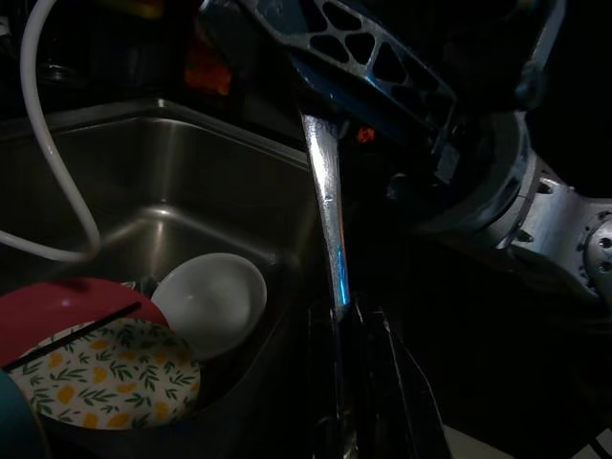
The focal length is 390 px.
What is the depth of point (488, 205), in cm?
16.2
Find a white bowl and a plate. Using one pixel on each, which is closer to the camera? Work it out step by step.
White bowl: at (211, 298), depth ≈ 54.6 cm
Plate: at (128, 375), depth ≈ 41.5 cm
Compare the depths: 41.5 < 54.6
Answer: plate
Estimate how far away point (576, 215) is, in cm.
20.2
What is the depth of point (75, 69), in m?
0.567
